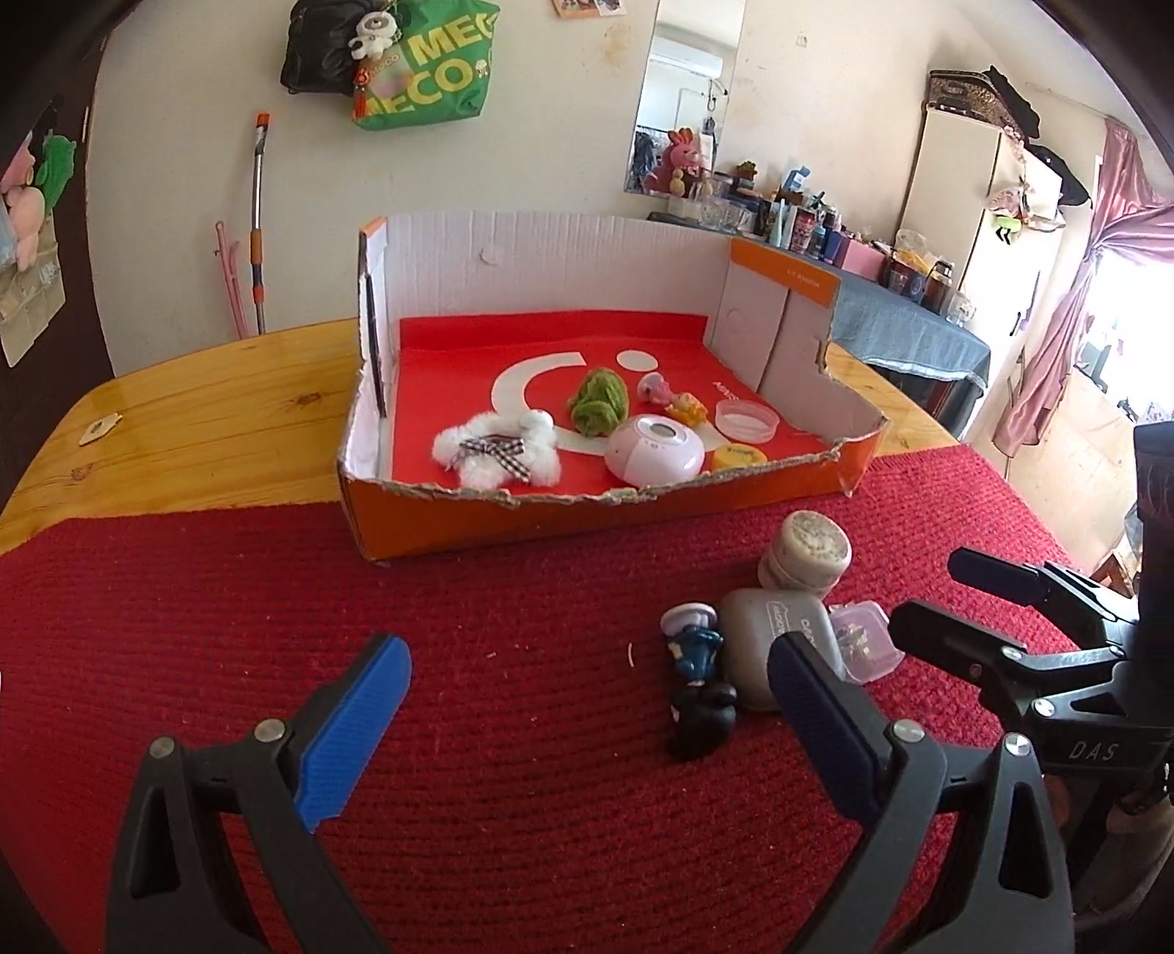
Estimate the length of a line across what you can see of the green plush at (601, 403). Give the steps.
Physical size ≈ 3.7 cm
Edges: (581, 433), (620, 377)
Size in the image = √((620 - 581)² + (433 - 377)²) = 68 px
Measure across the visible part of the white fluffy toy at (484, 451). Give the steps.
Physical size ≈ 5.8 cm
Edges: (433, 456), (555, 446)
Size in the image = √((555 - 433)² + (456 - 446)²) = 122 px
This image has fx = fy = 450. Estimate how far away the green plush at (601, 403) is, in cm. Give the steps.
Depth = focal length × physical size / size in the image = 450 × 3.7 / 68 = 24.5 cm
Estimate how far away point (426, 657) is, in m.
0.14
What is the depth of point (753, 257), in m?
0.29
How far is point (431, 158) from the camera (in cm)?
86.7
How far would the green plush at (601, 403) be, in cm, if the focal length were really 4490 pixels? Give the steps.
Depth = focal length × physical size / size in the image = 4490 × 3.7 / 68 = 244.3 cm
